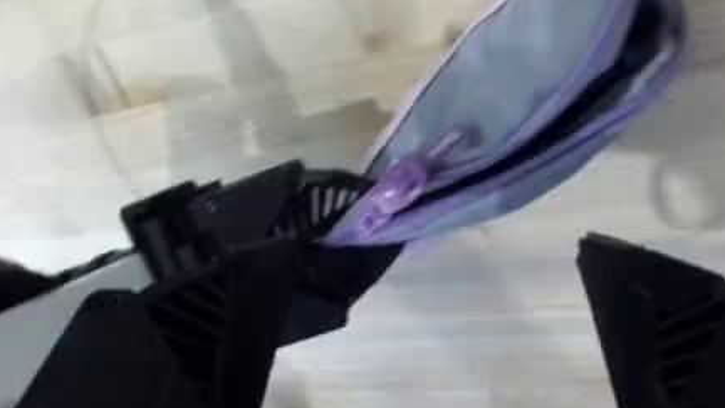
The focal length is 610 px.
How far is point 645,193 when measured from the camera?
0.332m

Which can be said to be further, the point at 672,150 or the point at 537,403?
the point at 537,403

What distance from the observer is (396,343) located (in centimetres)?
45.7

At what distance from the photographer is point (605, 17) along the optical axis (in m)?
0.226

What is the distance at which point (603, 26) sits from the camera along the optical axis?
226 millimetres

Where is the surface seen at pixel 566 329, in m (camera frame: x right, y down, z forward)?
(0.134, 0.083, 0.392)

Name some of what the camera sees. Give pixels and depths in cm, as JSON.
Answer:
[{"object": "bag", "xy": [542, 69], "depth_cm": 24.3}]

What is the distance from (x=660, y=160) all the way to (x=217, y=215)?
23.5 centimetres

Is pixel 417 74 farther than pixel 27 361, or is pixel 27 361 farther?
pixel 417 74

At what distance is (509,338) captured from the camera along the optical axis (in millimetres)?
414

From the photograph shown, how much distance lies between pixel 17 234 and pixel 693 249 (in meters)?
0.545

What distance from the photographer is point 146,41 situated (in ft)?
1.395

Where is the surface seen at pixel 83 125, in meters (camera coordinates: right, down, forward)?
(-0.205, -0.058, 0.483)

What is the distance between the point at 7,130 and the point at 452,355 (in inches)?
15.30

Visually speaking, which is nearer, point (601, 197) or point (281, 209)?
point (281, 209)

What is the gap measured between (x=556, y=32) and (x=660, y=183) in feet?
0.439

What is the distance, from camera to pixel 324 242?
319 mm

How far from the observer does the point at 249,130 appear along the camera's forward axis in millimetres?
424
